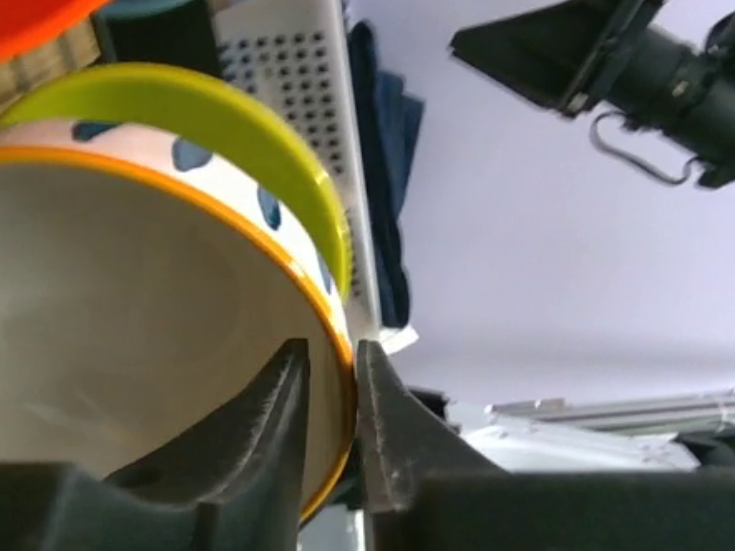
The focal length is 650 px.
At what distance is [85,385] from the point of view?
175 mm

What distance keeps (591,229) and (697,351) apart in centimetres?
22.7

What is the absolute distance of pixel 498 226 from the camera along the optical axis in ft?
2.479

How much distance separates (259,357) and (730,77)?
0.386 m

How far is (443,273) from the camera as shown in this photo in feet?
2.575

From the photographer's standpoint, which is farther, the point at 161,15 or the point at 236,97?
the point at 161,15

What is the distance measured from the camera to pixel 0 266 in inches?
6.09

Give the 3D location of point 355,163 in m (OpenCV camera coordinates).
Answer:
(-0.008, -0.080, 0.465)

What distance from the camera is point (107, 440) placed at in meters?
0.177

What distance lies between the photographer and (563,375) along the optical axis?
845 mm

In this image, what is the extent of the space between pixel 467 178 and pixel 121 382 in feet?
1.964

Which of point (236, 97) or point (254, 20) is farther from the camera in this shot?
point (254, 20)

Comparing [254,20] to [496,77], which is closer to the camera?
[496,77]

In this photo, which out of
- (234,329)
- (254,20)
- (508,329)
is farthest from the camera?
(508,329)

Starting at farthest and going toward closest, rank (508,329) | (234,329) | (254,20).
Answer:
1. (508,329)
2. (254,20)
3. (234,329)

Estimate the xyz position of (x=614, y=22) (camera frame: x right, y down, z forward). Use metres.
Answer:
(0.146, -0.149, 0.382)

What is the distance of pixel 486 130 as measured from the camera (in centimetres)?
70.6

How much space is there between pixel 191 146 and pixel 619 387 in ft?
2.704

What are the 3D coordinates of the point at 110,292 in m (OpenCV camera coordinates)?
(-0.068, 0.005, 0.169)

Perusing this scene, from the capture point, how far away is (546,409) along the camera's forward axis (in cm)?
85.6

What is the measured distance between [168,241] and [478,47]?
0.302 meters

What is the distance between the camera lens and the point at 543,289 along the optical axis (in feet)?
2.592

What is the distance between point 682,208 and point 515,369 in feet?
0.915
